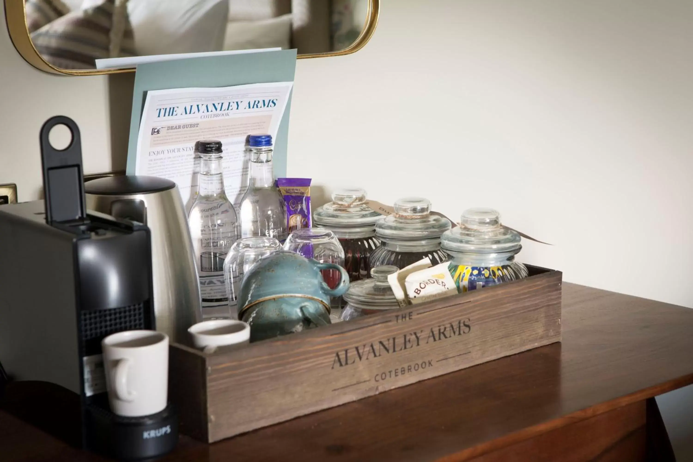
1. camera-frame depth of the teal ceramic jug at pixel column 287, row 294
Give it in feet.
3.9
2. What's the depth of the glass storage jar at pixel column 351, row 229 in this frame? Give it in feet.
4.6
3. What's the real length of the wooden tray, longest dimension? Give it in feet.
1.3
